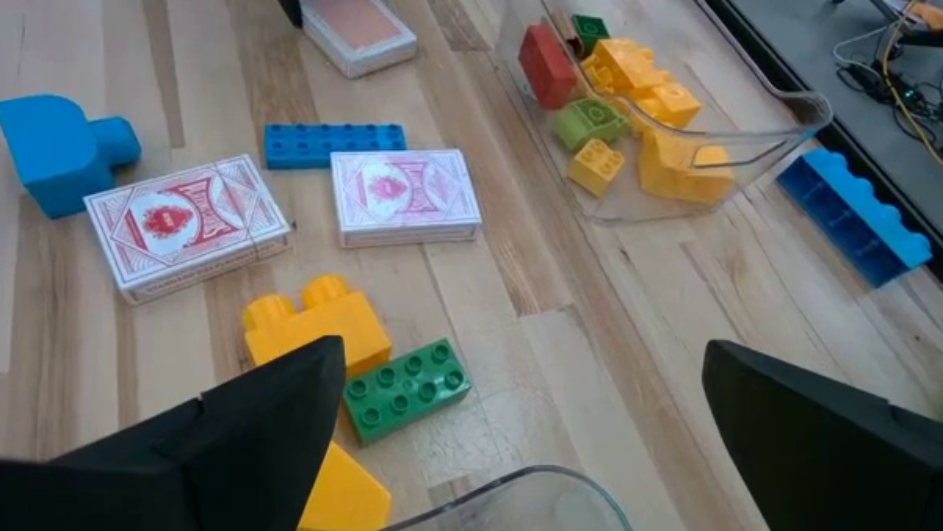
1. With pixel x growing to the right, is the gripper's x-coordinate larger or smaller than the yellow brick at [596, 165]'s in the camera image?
smaller
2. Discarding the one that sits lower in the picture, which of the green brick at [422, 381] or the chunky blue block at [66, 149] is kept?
the chunky blue block
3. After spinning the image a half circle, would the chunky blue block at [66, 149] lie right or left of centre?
right
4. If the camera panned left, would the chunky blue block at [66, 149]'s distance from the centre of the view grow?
no
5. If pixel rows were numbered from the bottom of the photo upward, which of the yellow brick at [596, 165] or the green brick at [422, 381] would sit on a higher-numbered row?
the yellow brick
